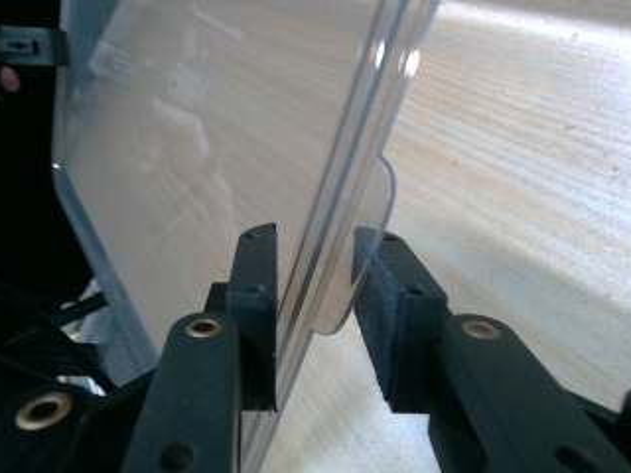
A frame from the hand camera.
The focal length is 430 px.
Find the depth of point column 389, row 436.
approximately 12.1cm

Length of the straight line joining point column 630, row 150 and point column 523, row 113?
approximately 2.7cm

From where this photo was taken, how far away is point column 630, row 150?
approximately 10.6cm

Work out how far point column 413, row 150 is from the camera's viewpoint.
approximately 14.1cm

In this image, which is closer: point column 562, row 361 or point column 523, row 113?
point column 562, row 361

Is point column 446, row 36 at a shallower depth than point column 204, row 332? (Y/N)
N

